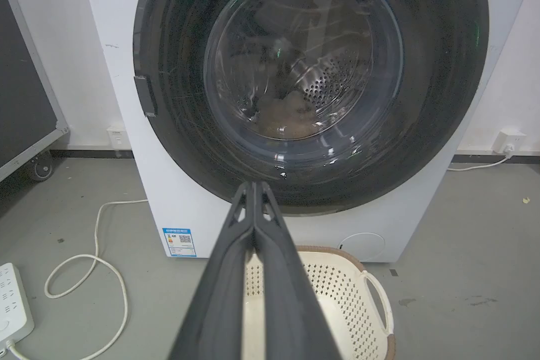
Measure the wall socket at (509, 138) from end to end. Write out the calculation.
Real span ≈ 10.7 cm
Opposite edges: (503, 153), (514, 130)
Apparent span = √((514 - 503)² + (153 - 130)²) = 25 px
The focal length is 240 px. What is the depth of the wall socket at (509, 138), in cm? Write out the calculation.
Distance from the camera = focal length × real span / apparent span = 240 × 10.7 / 25 = 102.7 cm
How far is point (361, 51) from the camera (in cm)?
38.7
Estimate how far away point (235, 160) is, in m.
0.453
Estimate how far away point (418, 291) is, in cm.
60.3
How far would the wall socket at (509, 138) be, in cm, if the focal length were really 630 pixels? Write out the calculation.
Distance from the camera = focal length × real span / apparent span = 630 × 10.7 / 25 = 269.6 cm
